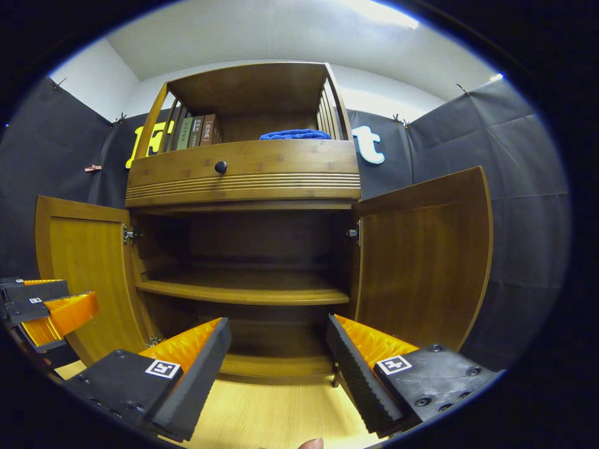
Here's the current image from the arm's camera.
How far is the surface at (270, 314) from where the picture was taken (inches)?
Roughly 30.6 in.
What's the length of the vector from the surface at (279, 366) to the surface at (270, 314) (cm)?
approx 31.4 cm
